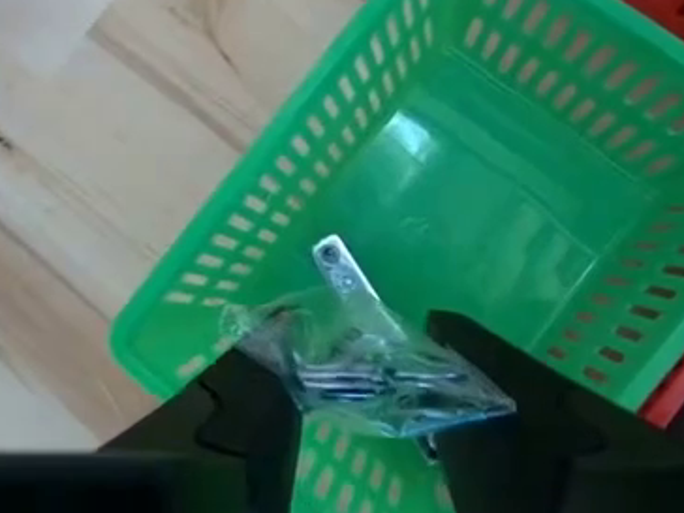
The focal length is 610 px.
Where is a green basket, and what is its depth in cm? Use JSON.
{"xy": [555, 177], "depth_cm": 20.4}
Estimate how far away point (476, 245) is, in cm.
20.7
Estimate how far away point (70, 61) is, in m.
0.234
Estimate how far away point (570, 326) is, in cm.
19.2
